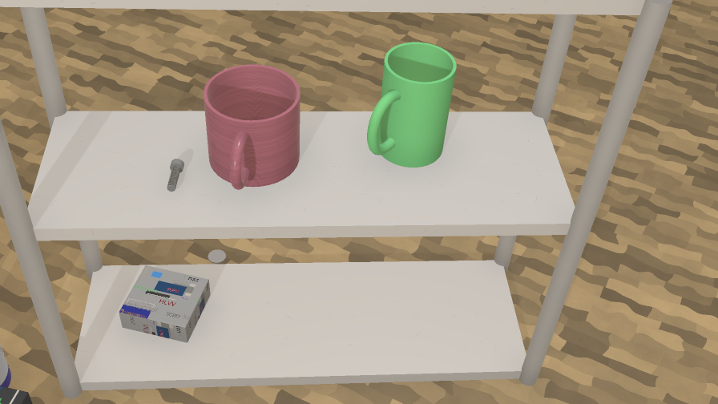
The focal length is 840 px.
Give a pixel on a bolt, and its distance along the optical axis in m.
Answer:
[175,173], 0.782 m

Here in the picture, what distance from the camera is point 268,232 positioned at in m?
0.758

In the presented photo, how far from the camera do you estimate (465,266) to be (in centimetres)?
105.1

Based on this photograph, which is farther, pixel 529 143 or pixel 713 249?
pixel 713 249

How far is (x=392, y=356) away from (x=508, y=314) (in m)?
0.155

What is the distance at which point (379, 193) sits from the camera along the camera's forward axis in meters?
0.793

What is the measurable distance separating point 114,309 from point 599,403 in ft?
1.836

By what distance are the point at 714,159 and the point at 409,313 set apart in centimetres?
57.1

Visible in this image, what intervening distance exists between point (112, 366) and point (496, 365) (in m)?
0.424

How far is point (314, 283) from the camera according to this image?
1017mm

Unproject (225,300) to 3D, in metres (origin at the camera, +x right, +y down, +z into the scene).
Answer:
(-0.157, 0.116, 0.990)

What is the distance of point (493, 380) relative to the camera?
3.116 feet

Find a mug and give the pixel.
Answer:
(252,139)

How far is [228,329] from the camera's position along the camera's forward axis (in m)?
0.960

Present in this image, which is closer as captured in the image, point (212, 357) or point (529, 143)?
point (529, 143)

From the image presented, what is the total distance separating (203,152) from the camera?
0.820 m

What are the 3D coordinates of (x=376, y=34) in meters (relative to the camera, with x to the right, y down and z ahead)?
(0.030, -0.288, 1.444)

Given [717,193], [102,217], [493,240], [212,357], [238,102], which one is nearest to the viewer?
[102,217]

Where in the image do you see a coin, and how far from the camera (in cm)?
(216,256), 105.6 cm

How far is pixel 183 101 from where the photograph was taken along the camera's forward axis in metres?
1.280
